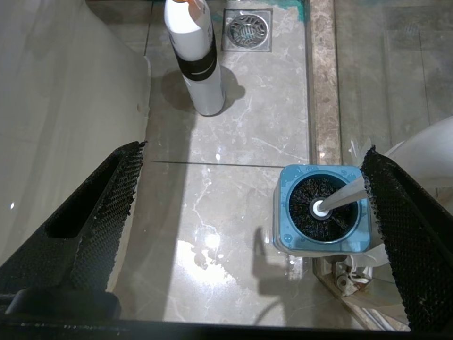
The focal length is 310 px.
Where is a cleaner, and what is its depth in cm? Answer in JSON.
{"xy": [196, 56], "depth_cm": 40.1}
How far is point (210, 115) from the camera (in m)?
0.578
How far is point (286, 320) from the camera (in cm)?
48.4
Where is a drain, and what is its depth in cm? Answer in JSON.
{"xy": [247, 29], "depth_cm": 63.0}
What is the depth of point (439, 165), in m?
0.114
